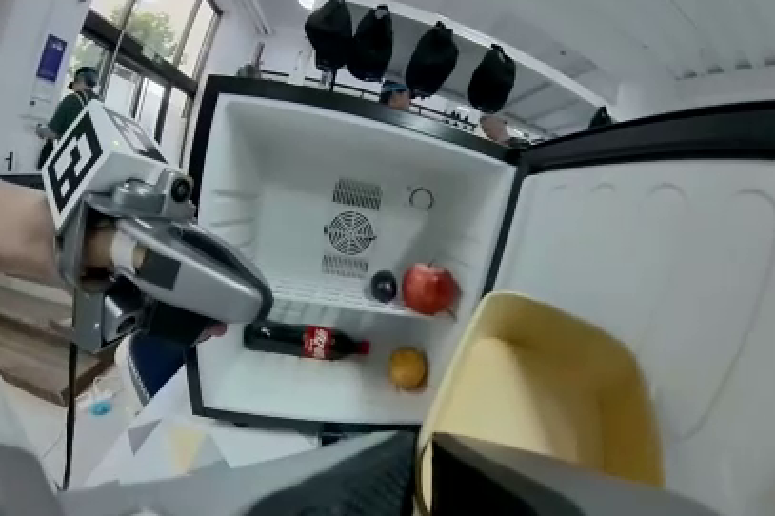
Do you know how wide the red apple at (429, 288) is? 7.9 cm
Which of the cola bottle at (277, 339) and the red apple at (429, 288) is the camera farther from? The cola bottle
